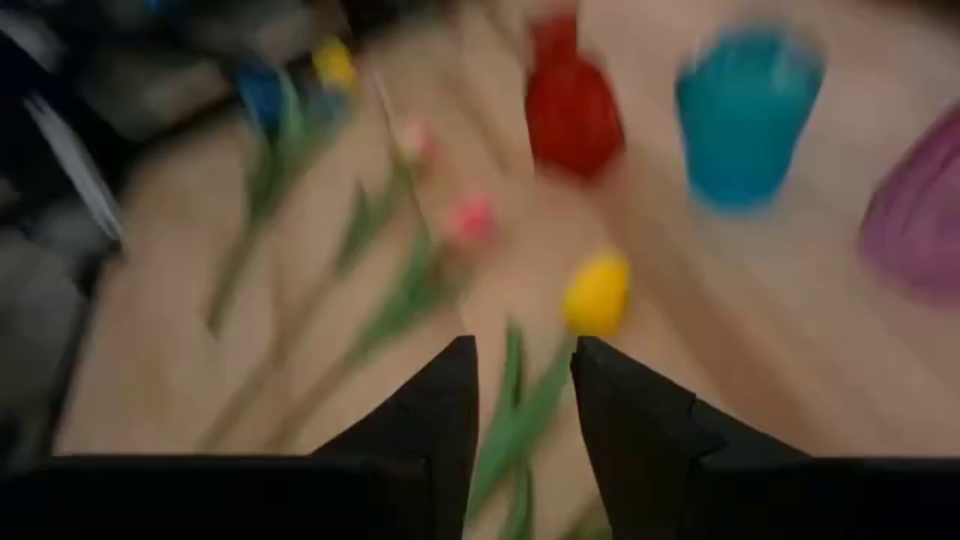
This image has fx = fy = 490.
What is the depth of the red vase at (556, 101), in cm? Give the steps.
Real size ~ 5.5 cm
Edges: (526, 107), (610, 93)
Size in pixels = sqrt((610 - 526)**2 + (107 - 93)**2) = 85 px
Depth = focal length * real size / size in pixels = 490 * 5.5 / 85 = 31.7 cm
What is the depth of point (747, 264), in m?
0.27
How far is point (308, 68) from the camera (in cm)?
57.4
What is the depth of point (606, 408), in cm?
8.4
